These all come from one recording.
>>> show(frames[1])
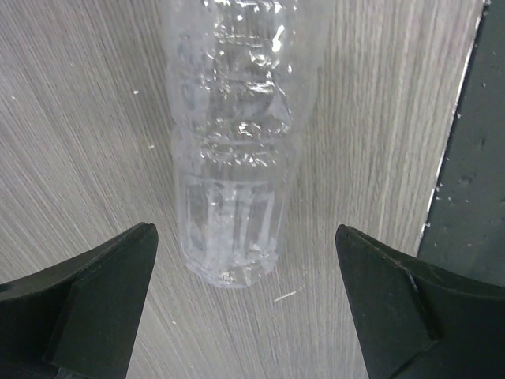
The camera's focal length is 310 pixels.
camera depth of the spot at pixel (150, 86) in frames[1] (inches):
6.7
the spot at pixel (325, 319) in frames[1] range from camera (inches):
11.3
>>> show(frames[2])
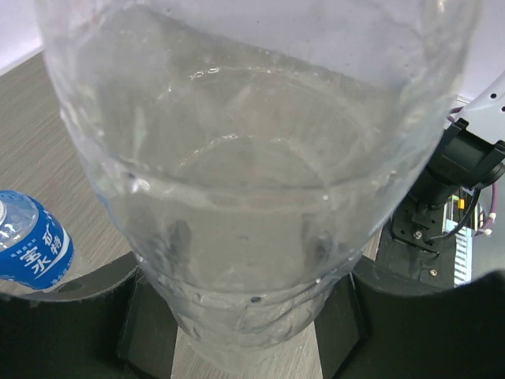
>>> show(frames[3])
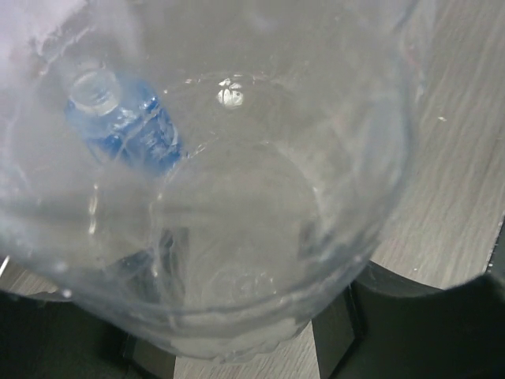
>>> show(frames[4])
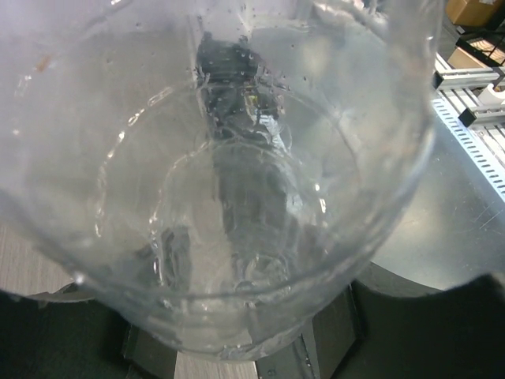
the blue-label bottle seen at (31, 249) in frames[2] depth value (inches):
8.7
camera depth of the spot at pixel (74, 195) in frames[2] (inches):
16.9
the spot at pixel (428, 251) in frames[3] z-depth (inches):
12.5
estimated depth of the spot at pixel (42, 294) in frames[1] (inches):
2.6
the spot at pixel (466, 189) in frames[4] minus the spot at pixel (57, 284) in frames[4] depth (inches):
6.8
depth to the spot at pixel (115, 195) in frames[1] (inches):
8.7
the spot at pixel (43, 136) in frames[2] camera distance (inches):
18.9
